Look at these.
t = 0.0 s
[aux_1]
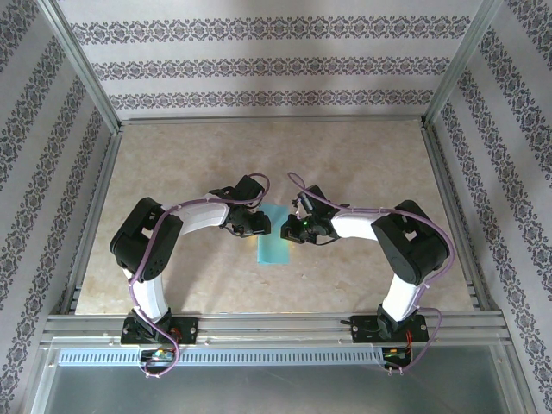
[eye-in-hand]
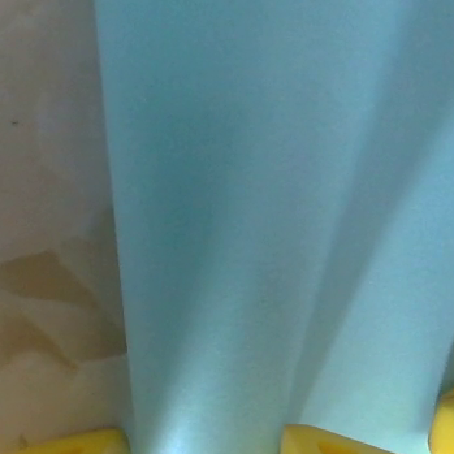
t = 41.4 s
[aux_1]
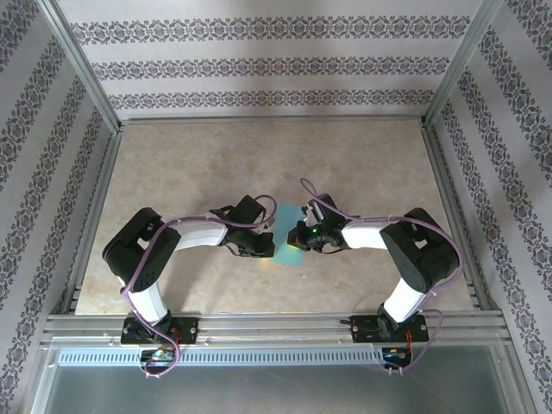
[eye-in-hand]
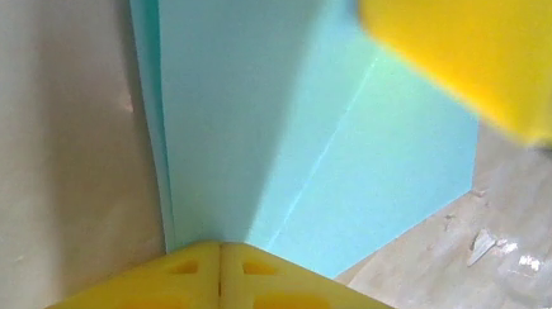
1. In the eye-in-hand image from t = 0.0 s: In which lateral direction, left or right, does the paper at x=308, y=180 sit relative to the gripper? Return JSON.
{"value": "right"}
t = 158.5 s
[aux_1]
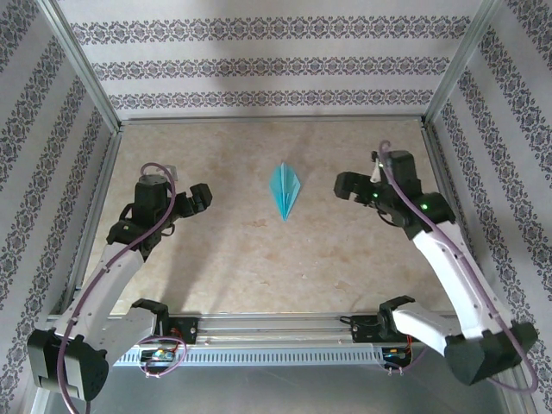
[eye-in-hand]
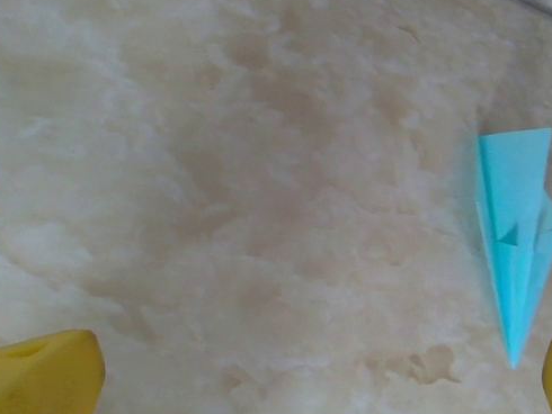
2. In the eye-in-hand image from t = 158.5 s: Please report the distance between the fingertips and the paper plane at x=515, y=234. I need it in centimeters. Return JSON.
{"value_cm": 31.0}
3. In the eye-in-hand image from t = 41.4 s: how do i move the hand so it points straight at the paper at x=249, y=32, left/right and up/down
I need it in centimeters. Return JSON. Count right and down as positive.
{"right_cm": 0.5, "down_cm": -4.4}
